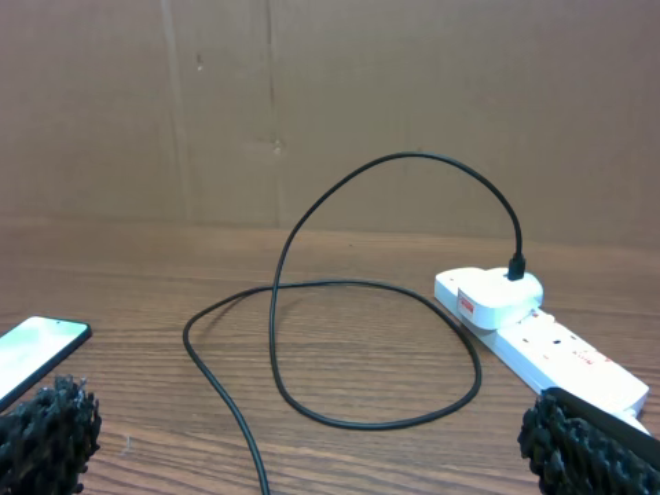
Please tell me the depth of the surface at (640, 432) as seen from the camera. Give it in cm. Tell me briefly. It's 7.4 cm away.
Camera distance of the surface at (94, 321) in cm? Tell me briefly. 44.5 cm, roughly.
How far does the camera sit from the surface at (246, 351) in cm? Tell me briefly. Somewhere near 40.0 cm.
